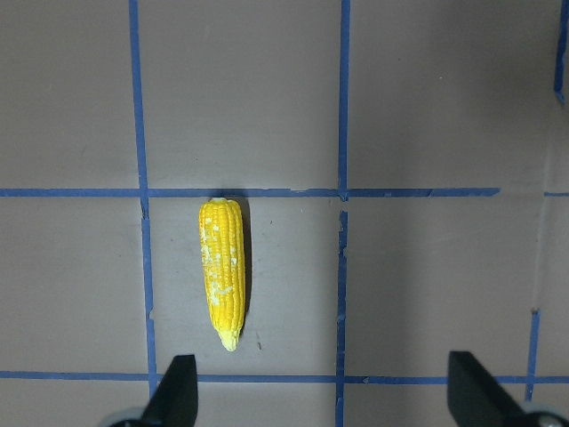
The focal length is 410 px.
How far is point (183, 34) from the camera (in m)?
0.464
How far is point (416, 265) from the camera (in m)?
0.500
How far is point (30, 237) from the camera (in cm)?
50.3
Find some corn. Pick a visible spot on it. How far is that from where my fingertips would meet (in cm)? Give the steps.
Where the fingertips would meet: at (318, 363), depth ≈ 16.0 cm
Corn: at (220, 213), depth ≈ 44.6 cm
Forward = object depth - fingertip depth = 44.6 - 16.0 = 28.6 cm
Right of the fingertips ≈ -8.5 cm
Down from the fingertips ≈ -5.9 cm
Distance = sqrt(forward^2 + right^2 + down^2) = sqrt(28.6^2 + (-8.5)^2 + (-5.9)^2) = 30.4 cm
